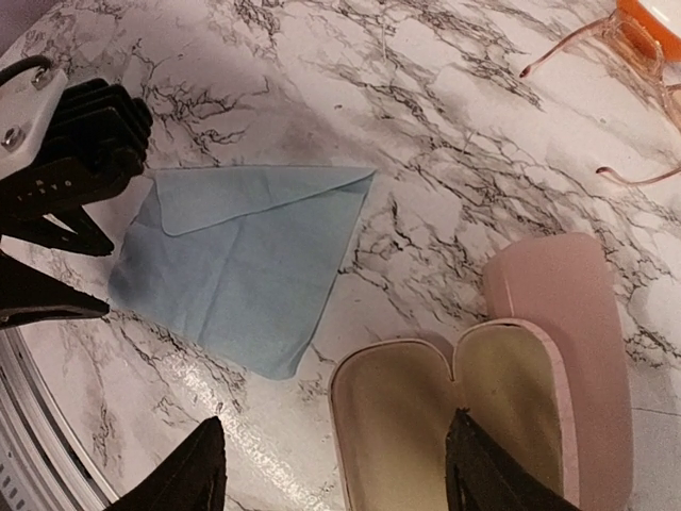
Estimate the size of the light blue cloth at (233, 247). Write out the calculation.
True size ≈ 10.9 cm
Endpoints: (198, 341), (264, 167)
Size in pixels = √((264 - 198)² + (341 - 167)²) = 186 px
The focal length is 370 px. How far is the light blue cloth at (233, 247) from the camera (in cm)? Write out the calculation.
Distance from the camera = focal length × true size / size in pixels = 370 × 10.9 / 186 = 21.7 cm
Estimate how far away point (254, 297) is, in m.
0.197
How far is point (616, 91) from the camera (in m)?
0.220
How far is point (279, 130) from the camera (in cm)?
22.4
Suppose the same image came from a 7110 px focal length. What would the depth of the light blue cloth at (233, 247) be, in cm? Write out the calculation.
Distance from the camera = focal length × true size / size in pixels = 7110 × 10.9 / 186 = 416.7 cm
